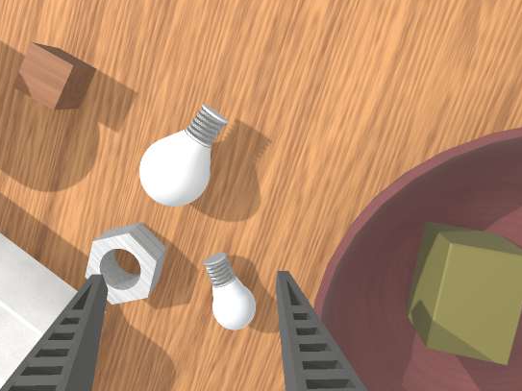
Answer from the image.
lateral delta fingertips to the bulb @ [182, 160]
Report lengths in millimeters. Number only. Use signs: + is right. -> -6
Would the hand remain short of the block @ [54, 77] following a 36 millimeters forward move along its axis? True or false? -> True.
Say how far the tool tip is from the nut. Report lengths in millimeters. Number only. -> 91
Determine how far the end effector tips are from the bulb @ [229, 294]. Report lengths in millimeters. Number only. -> 65
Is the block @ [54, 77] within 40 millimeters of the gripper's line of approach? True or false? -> False.
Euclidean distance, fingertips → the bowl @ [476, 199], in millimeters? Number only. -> 129
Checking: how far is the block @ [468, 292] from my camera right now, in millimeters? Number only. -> 149
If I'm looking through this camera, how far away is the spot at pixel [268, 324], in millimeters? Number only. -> 197
